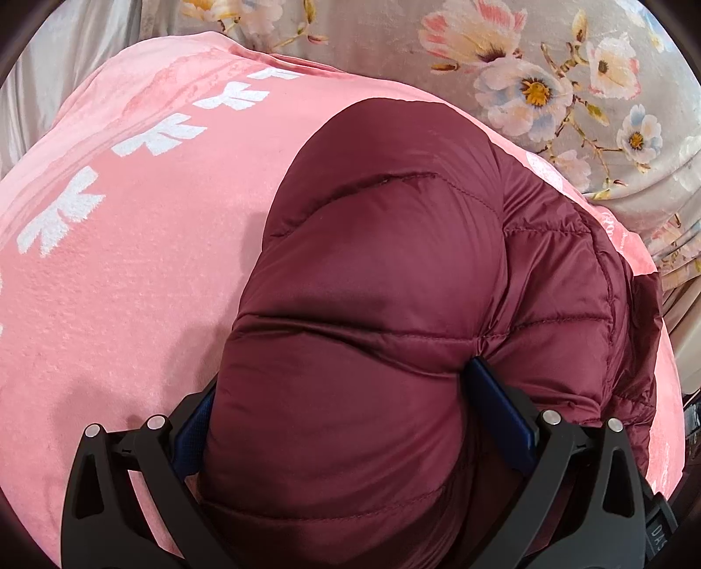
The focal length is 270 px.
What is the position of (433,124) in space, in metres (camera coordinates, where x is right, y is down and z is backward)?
(0.042, -0.080, -0.113)

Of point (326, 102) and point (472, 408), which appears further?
point (326, 102)

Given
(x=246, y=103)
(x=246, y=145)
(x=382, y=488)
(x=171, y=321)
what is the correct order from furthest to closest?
(x=246, y=103), (x=246, y=145), (x=171, y=321), (x=382, y=488)

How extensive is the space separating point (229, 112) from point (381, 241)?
13.24 inches

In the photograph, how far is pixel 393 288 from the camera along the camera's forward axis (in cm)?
8.6

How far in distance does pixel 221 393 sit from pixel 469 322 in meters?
0.098

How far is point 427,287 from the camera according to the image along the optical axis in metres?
0.090

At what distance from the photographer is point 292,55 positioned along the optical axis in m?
0.414

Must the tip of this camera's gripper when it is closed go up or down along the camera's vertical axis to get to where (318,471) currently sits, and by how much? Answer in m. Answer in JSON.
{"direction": "down", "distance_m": 0.023}

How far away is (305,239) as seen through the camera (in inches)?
3.87

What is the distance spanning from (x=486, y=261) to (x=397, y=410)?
69 mm

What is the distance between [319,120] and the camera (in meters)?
0.306

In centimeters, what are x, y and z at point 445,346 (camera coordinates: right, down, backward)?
(3.5, 2.3, -9.4)

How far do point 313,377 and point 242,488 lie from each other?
48 millimetres

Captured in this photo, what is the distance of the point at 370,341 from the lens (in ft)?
0.280

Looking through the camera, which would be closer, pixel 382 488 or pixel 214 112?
pixel 382 488

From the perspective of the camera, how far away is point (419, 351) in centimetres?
8.9

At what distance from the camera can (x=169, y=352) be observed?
0.105 meters

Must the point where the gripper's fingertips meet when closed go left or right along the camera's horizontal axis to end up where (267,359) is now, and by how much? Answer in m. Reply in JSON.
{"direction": "left", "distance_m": 0.027}

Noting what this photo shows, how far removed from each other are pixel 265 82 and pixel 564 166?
0.677 metres

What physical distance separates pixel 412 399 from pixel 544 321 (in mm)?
76

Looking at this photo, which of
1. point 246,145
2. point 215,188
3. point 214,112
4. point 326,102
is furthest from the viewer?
point 326,102

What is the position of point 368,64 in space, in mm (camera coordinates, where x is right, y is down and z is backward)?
(37, -441, -409)

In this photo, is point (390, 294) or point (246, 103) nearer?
point (390, 294)

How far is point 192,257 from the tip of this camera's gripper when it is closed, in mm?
108

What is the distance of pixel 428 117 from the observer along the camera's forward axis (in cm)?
11.5

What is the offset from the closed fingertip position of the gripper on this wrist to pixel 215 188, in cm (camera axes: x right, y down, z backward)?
(-10.7, -11.1, -5.6)
